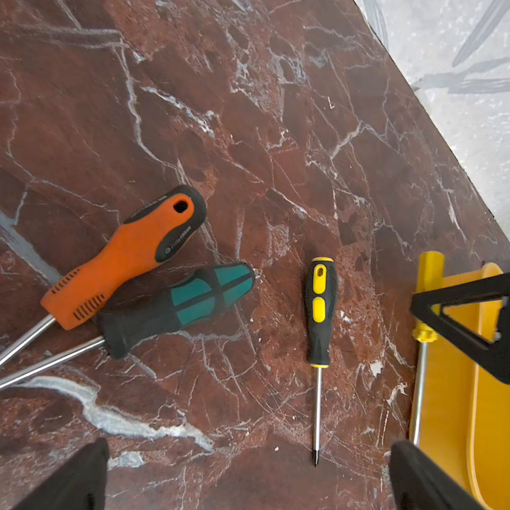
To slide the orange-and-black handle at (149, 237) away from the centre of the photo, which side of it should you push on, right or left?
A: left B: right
B
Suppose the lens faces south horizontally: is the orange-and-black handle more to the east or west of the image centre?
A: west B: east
B
